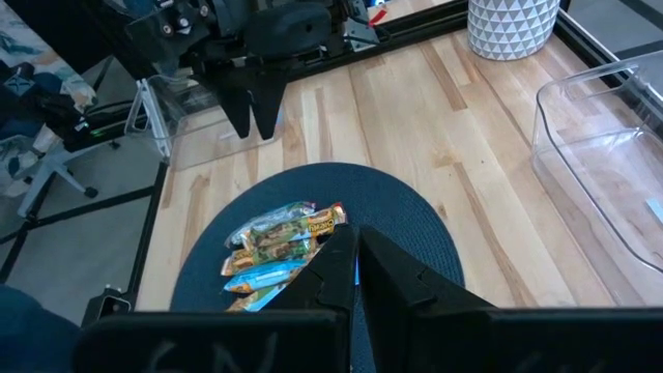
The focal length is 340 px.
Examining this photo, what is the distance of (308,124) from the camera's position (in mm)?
602

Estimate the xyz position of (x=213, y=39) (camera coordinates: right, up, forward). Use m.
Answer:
(-0.099, 0.124, 0.288)

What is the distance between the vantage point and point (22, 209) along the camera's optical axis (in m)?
2.010

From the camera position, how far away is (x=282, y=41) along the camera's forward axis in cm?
24.4

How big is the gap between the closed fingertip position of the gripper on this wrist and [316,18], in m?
0.203

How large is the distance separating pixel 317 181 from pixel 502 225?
258 millimetres

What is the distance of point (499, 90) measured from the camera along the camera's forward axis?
52.6 centimetres

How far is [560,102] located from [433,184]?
0.742ft

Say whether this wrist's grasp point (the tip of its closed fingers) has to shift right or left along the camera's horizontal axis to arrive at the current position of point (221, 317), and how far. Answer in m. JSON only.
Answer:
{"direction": "left", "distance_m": 0.022}

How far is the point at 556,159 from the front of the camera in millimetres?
433

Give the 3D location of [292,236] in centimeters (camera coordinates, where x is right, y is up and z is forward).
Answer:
(-4.6, -6.6, 42.4)

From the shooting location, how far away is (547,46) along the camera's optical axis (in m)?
0.552

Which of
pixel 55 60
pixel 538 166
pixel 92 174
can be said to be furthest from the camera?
pixel 55 60

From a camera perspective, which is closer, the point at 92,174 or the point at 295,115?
the point at 295,115

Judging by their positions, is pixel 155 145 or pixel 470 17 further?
pixel 155 145

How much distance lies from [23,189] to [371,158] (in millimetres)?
2671

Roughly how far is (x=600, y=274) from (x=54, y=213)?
2.547 meters

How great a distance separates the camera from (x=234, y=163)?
596mm

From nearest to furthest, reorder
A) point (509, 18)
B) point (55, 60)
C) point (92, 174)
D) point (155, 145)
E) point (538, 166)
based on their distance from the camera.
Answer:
point (538, 166) → point (509, 18) → point (155, 145) → point (92, 174) → point (55, 60)

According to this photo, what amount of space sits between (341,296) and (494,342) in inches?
1.19

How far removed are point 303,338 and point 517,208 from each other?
0.443 m

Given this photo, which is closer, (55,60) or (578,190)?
(578,190)

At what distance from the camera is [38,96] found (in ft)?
2.149

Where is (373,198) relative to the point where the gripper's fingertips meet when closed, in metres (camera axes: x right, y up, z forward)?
(0.050, -0.001, 0.362)

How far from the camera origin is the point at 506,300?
14.13 inches

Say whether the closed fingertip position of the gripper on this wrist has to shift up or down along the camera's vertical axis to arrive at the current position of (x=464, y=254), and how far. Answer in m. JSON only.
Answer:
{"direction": "down", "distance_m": 0.064}

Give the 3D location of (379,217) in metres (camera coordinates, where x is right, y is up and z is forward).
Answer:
(0.067, -0.044, 0.451)
